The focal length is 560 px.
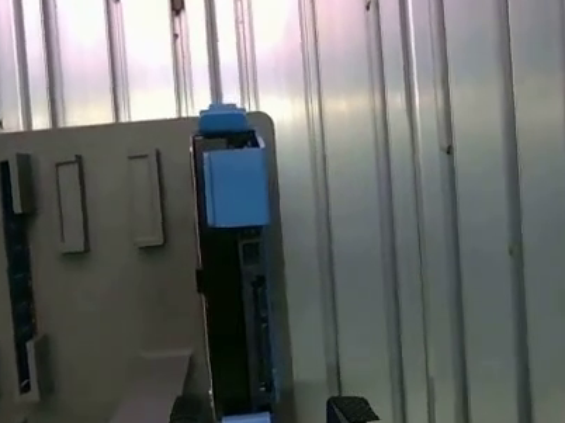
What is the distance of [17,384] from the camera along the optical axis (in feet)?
1.003

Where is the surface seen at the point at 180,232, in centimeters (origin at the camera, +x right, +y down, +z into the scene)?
(-6.2, 1.3, 33.5)

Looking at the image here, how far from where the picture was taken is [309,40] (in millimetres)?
352

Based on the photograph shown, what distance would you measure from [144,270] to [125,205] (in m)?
0.041

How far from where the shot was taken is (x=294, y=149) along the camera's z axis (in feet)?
1.150

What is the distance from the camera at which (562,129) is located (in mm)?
365

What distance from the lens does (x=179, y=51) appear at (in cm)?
34.6

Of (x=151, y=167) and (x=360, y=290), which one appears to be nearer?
(x=151, y=167)

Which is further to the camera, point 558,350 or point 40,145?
point 558,350

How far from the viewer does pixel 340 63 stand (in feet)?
1.153

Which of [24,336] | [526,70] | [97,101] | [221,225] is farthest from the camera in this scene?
[526,70]

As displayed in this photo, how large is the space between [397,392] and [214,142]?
0.243 metres

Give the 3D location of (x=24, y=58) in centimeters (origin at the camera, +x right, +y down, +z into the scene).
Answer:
(-16.2, -9.6, 33.5)

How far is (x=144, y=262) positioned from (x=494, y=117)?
0.236 m

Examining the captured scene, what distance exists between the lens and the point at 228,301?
0.193m

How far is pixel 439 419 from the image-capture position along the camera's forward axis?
365mm

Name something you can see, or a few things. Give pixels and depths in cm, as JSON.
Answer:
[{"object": "disk", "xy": [238, 283], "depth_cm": 19.3}]

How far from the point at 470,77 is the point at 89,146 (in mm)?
240
